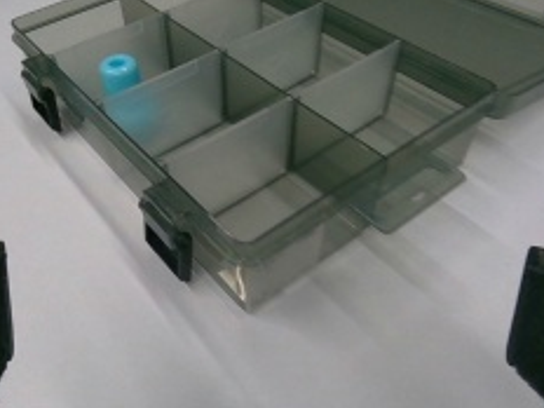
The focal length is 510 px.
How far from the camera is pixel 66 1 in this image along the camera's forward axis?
0.862 feet

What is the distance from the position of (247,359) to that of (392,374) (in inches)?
1.87

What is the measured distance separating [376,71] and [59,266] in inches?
6.26

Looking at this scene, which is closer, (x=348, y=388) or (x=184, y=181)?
(x=348, y=388)

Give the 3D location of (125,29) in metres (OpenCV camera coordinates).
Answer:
(-0.071, -0.085, 0.243)

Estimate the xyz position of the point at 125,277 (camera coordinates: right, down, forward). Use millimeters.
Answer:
(-57, 29, 193)

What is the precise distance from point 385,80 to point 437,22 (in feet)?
0.334

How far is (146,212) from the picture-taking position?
18.0cm

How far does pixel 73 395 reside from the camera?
16.0 cm

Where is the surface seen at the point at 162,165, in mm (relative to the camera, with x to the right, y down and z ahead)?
(-38, -13, 176)

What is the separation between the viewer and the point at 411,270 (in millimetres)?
198

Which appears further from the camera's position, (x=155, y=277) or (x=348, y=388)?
(x=155, y=277)

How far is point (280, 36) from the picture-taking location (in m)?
0.250

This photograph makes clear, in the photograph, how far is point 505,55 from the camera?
0.960 ft

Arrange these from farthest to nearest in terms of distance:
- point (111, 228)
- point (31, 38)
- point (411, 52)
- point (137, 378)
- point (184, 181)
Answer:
point (31, 38)
point (411, 52)
point (111, 228)
point (184, 181)
point (137, 378)

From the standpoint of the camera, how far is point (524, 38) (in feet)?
0.988

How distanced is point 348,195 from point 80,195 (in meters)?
0.122

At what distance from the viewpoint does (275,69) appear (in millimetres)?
260

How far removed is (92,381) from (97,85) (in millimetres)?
148

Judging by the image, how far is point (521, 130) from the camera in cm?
25.5

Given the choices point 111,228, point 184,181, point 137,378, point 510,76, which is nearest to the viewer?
point 137,378

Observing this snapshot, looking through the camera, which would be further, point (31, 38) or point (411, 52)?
point (31, 38)

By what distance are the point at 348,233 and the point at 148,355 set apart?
0.284 ft
